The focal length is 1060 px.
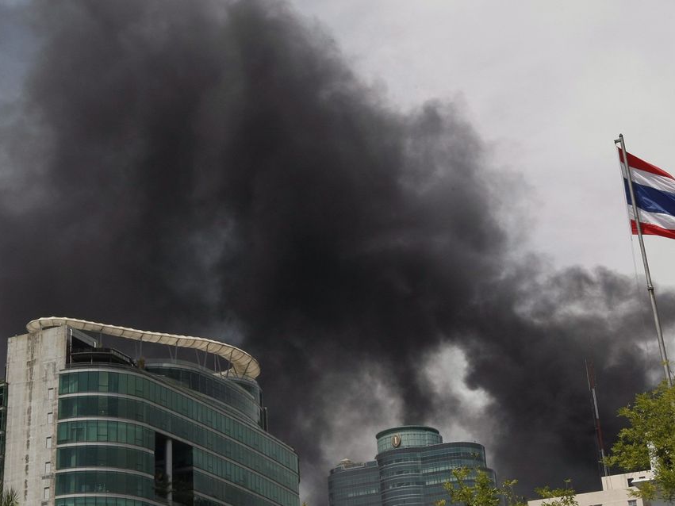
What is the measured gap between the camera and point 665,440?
185 feet

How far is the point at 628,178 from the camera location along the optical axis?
65254mm

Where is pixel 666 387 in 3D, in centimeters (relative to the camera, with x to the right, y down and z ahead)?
(1861, 760, 5949)

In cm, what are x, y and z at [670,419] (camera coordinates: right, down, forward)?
(1817, 906, 5737)

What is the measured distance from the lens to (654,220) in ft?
215

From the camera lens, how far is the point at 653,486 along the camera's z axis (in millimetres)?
57862

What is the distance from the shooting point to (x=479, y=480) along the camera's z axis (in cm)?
7222

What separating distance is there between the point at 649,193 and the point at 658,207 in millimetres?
1100

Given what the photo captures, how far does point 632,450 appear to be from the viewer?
192 ft

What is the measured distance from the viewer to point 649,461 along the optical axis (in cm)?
5802

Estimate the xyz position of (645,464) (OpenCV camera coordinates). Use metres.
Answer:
(17.10, 11.74, 58.49)

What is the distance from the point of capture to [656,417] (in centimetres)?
5832

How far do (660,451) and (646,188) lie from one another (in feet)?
57.1

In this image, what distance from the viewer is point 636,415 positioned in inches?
2333
